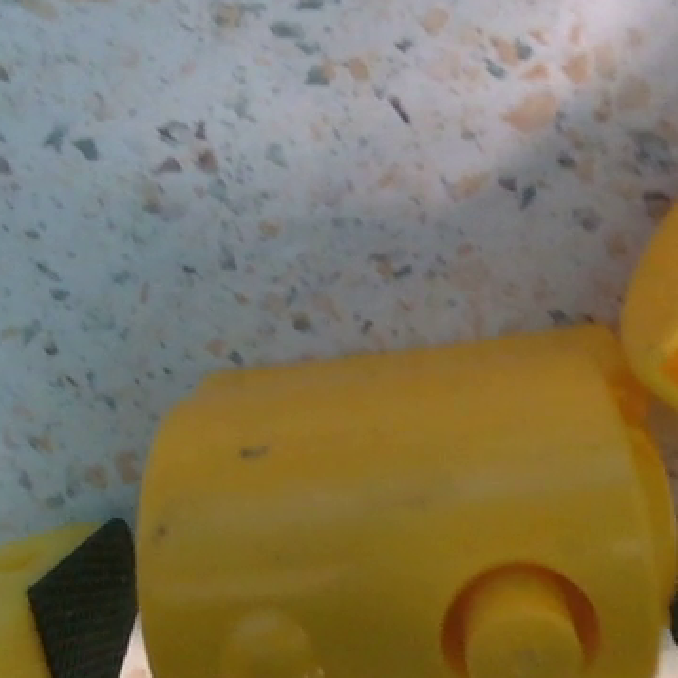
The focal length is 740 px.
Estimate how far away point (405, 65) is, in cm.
7.6
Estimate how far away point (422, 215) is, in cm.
8.1
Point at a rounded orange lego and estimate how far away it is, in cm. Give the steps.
Location: (405, 542)
Endpoints: (136, 570), (671, 497)
Span in pixels = sqrt((671 - 136)^2 + (570 - 497)^2) = 540 px
Actual span ≈ 4.7 cm
Distance = focal length * actual span / span in pixels = 740 * 4.7 / 540 = 6.4 cm
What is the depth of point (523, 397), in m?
0.069
